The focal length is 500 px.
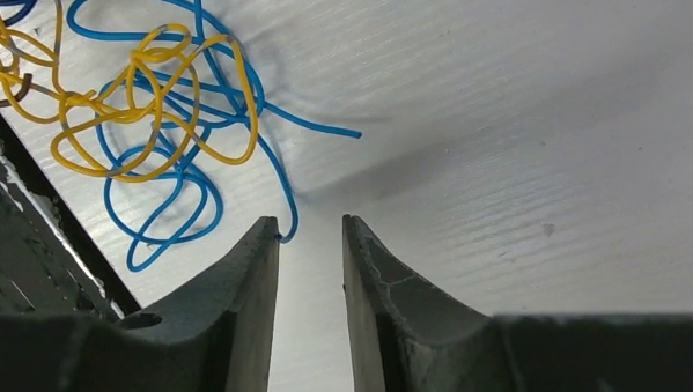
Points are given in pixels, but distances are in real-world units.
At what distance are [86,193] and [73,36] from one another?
0.185 ft

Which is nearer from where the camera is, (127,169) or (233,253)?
(233,253)

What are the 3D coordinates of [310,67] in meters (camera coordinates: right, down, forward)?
(-0.010, -0.036, 0.139)

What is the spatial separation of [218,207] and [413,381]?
125 mm

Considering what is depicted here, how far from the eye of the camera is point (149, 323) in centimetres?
7.2

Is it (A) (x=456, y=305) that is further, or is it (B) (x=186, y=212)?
(B) (x=186, y=212)

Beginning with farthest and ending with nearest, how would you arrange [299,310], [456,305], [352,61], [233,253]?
[299,310] > [352,61] > [233,253] > [456,305]

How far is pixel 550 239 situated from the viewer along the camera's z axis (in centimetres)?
15.4

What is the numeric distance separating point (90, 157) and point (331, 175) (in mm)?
81

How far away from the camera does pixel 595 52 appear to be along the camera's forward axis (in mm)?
127

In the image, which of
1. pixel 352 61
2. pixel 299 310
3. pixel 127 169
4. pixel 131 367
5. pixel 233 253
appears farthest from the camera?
pixel 299 310

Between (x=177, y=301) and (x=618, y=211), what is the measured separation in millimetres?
123

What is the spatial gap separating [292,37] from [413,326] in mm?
92

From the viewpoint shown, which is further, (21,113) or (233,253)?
(21,113)

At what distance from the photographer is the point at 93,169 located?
166 mm

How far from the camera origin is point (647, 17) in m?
0.12

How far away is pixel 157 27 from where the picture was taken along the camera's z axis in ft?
0.45

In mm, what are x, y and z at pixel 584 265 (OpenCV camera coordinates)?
(72, 21, 157)

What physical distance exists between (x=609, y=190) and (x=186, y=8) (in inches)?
5.05

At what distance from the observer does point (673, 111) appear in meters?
0.13

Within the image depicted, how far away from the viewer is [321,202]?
6.28 inches

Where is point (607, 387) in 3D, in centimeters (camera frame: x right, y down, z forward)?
(1.6, 1.2, 3.3)

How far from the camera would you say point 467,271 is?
164 millimetres
